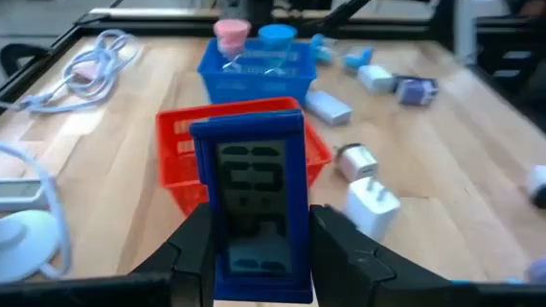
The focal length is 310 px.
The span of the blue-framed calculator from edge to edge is 2.9 cm.
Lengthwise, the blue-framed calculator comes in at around 5.8 cm.
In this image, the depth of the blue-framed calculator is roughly 9.3 cm.
